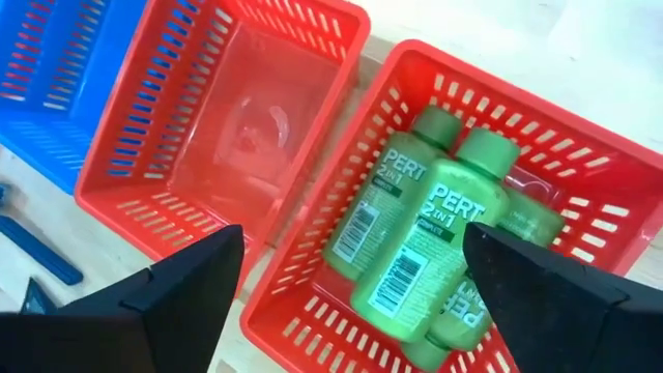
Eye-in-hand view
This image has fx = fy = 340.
<question>Which is nearer to the camera, would you say: the point at (269, 77) or the point at (584, 79)?</question>
<answer>The point at (584, 79)</answer>
<question>Which is nearer to the camera, would you say: the point at (431, 70) or the point at (121, 130)?</question>
<answer>The point at (431, 70)</answer>
<question>Which is nearer to the camera, would you say: the point at (449, 350) or the point at (397, 29)?</question>
<answer>The point at (449, 350)</answer>
<question>How much distance separates the camera from the point at (435, 161) (centimetres)? No need to be exact. Write numbers in words.</question>
<answer>Fifteen centimetres</answer>
<question>Between the point at (449, 350) and the point at (269, 77), what's the distance (centimetres)? No need to be exact. Write numbers in words.</question>
<answer>Eighteen centimetres</answer>
